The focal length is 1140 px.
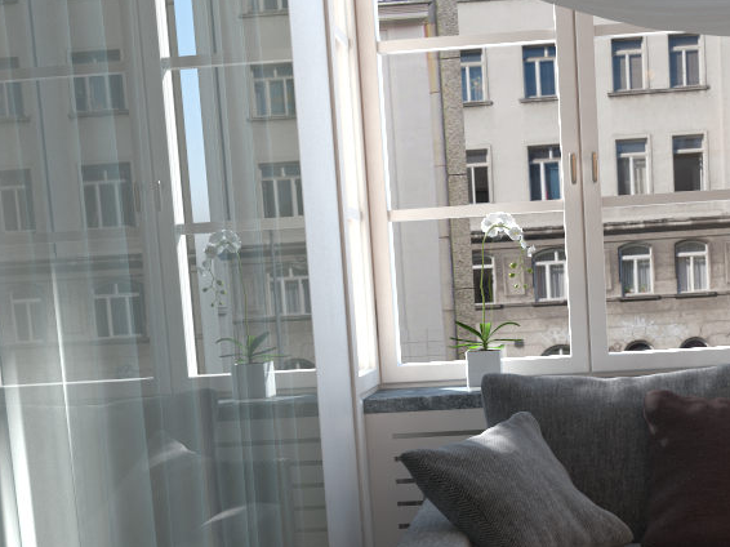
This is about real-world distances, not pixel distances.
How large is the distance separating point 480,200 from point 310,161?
58.9m

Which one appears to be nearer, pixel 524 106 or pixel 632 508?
pixel 632 508

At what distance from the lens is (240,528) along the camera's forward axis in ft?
6.82

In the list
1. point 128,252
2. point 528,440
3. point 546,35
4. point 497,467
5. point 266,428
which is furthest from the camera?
point 546,35

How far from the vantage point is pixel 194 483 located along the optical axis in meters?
1.85

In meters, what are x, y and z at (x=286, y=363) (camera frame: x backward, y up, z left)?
(-2.53, -0.20, 0.17)

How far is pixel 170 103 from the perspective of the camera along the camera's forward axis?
1910 millimetres

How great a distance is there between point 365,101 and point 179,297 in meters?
2.01

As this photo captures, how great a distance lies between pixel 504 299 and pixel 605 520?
5839 centimetres

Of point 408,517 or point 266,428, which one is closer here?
point 266,428

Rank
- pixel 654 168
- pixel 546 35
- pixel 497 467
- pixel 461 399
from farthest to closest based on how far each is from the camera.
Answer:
1. pixel 654 168
2. pixel 546 35
3. pixel 461 399
4. pixel 497 467

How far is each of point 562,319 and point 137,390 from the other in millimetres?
58742

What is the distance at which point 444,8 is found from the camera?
6069 cm

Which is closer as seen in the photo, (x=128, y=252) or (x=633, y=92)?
(x=128, y=252)

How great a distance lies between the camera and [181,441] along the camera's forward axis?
5.93 ft

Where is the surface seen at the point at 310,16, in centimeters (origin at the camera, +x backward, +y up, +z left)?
(-308, 66, 14)

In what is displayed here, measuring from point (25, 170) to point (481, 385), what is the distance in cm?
194

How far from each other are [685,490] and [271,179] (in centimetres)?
126

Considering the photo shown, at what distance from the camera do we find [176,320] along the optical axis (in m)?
1.84

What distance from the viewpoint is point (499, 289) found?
60853 millimetres

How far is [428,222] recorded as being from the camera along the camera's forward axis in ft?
201

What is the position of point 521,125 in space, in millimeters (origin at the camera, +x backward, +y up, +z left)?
(-60466, 7664, -8209)

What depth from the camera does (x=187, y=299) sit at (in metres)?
1.90
